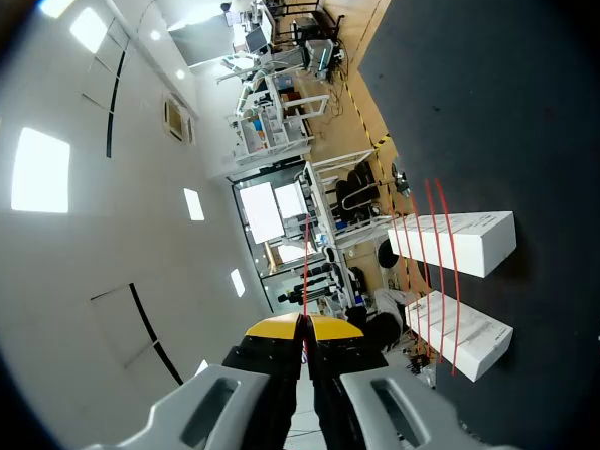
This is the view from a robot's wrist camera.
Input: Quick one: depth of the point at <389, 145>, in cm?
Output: about 173.9 centimetres
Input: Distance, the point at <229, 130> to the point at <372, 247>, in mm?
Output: about 4138 millimetres
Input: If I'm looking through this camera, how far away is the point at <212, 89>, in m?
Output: about 4.504 metres
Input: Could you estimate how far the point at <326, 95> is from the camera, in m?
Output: about 2.550 metres
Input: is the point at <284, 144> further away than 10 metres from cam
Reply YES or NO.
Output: NO
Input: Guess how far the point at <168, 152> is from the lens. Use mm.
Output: about 2859 millimetres
